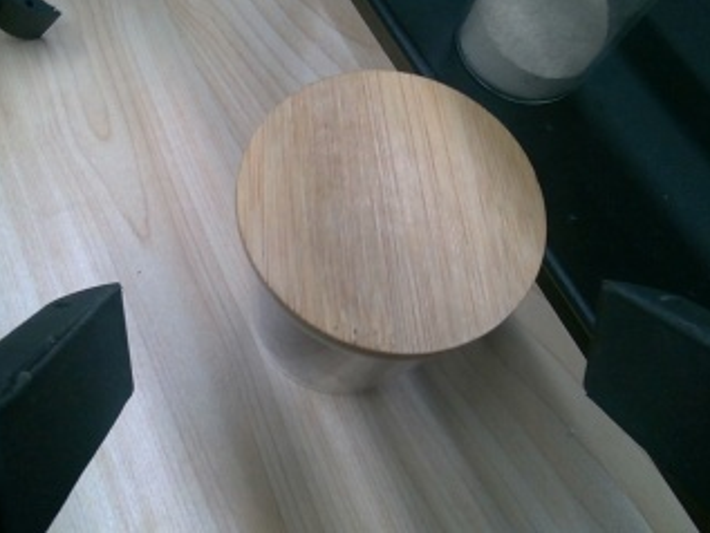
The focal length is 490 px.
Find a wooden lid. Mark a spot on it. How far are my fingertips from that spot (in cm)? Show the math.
Where the fingertips would meet: pixel (349, 292), depth ≈ 11.2 cm
Wooden lid: pixel (390, 211), depth ≈ 10.3 cm
Forward = object depth - fingertip depth = 10.3 - 11.2 = -0.9 cm
Right of the fingertips ≈ 0.8 cm
Down from the fingertips ≈ -1.8 cm
Total distance = √(forward² + right² + down²) = √((-0.9)² + 0.8² + (-1.8)²) = 2.2 cm
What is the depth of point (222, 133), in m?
0.20
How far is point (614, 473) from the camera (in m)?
0.17
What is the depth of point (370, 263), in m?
0.10
